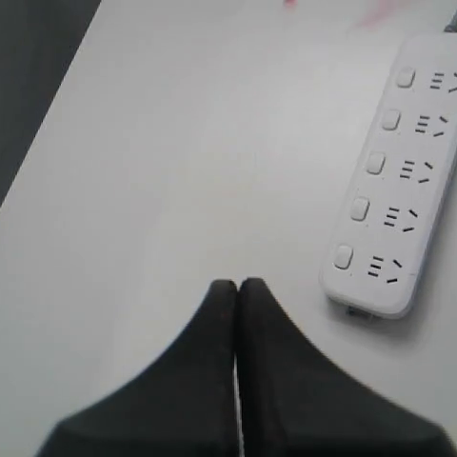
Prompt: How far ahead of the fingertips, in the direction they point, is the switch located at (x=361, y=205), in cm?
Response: 25.8 cm

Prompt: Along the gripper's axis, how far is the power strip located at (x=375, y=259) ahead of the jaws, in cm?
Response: 22.5 cm

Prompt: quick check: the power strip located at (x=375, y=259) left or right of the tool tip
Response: right

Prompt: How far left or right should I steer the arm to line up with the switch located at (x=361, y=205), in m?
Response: right 0.101 m

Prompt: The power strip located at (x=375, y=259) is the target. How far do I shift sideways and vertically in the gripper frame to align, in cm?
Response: right 10.7 cm, down 9.3 cm

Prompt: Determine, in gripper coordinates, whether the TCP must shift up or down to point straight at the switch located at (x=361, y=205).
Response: down

